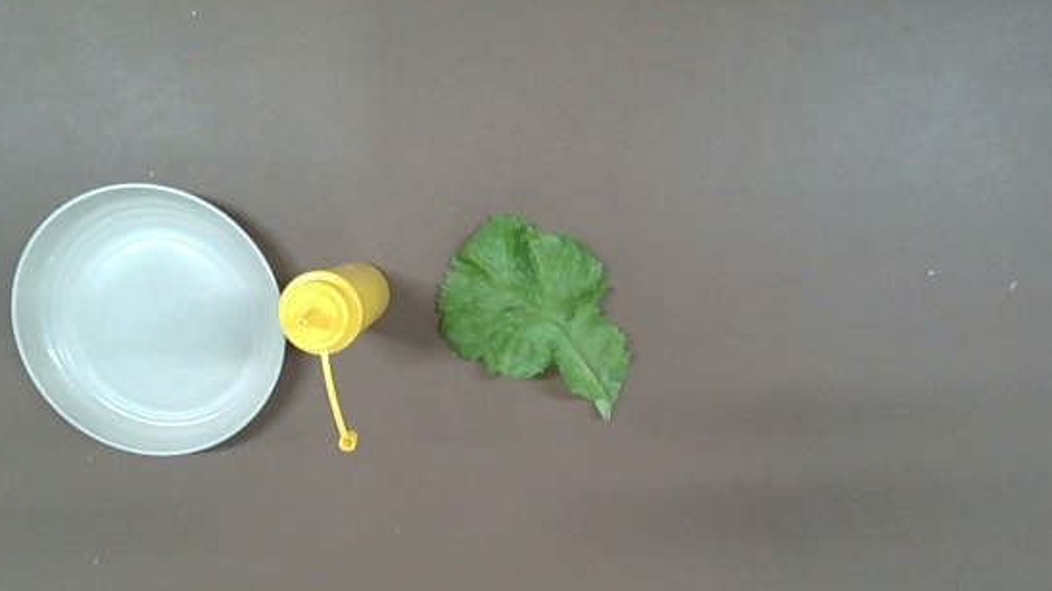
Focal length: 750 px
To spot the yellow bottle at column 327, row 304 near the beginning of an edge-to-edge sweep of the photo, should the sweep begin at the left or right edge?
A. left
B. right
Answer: A
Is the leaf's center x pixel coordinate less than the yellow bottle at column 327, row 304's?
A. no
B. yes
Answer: A
